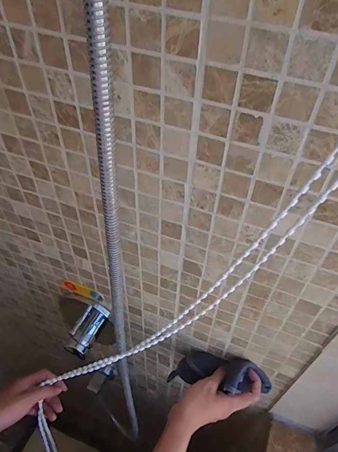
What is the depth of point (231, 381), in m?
0.50
